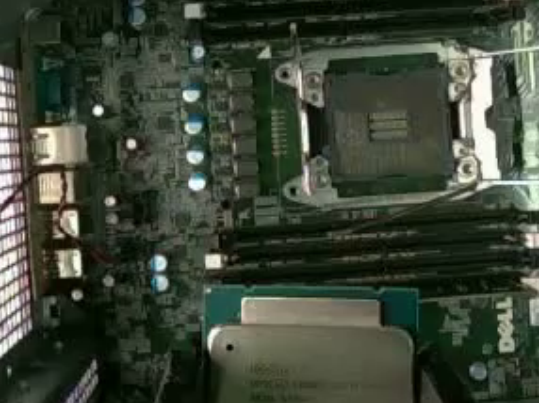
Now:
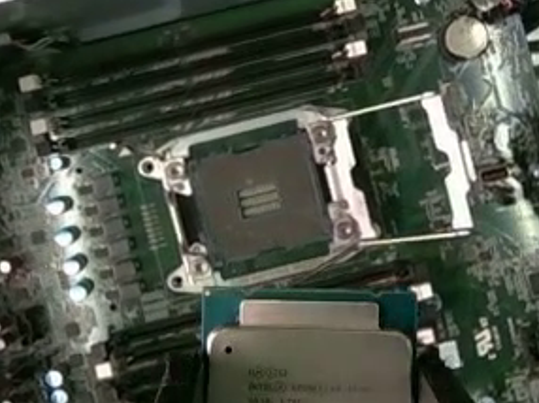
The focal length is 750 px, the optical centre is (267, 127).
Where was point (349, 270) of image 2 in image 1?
[461, 209]
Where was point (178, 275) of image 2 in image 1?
[294, 185]
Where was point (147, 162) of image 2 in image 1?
[285, 69]
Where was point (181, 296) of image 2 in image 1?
[295, 206]
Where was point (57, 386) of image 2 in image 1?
[160, 271]
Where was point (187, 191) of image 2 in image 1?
[320, 103]
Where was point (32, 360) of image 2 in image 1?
[137, 243]
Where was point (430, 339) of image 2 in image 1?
[532, 290]
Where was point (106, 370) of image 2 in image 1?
[216, 260]
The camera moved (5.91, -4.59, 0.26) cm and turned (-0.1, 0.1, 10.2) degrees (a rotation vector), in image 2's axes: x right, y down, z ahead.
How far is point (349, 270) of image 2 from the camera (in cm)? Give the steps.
In image 1: (461, 209)
Lens distortion: small
Without the rotation = (461, 209) rotated by (0.1, -0.1, -10.2) degrees = (471, 172)
Disparity in x = 471 - 349 = 122 px
Pixels from centre = 471 - 267 = 204 px
Depth = (focal length * move right - pixels from centre * move ahead) / disparity = (750 * 5.91 - 204 * 0.26) / 122 = (4432.5 - 53.04) / 122 = 4379.46 / 122 = 35.9 cm
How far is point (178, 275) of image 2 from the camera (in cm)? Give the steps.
In image 1: (294, 185)
Lens distortion: small
Without the rotation = (294, 185) rotated by (0.1, -0.1, -10.2) degrees = (302, 178)
Disparity in x = 302 - 178 = 124 px
Pixels from centre = 302 - 267 = 35 px
Depth = (focal length * move right - pixels from centre * move ahead) / disparity = (750 * 5.91 - 35 * 0.26) / 124 = (4432.5 - 9.1) / 124 = 4423.4 / 124 = 35.7 cm
